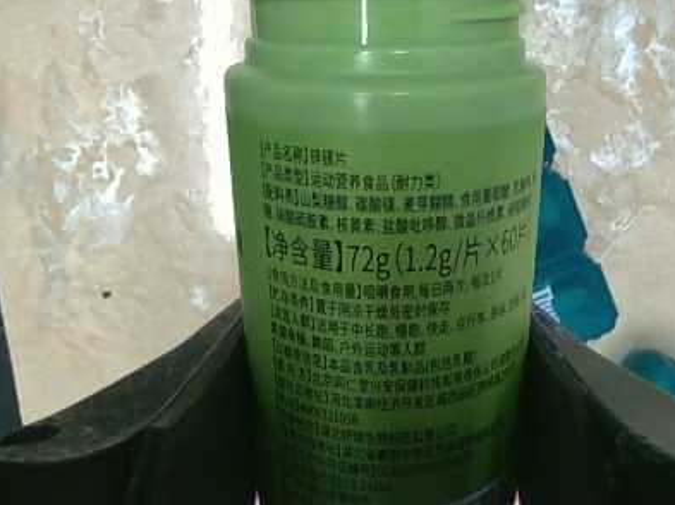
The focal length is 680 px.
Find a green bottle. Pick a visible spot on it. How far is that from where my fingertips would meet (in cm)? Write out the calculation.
Where the fingertips would meet: pixel (388, 308), depth: about 14.9 cm
Green bottle: pixel (387, 97), depth: about 8.5 cm
Ahead = object depth - fingertip depth = 8.5 - 14.9 = -6.4 cm
Right of the fingertips: about 0.0 cm
Down from the fingertips: about -3.4 cm
Straight-line distance = sqrt(ahead^2 + right^2 + down^2) = sqrt((-6.4)^2 + 0.0^2 + (-3.4)^2) = 7.2 cm
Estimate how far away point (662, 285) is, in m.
0.23
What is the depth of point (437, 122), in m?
0.09
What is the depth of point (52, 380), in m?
0.24
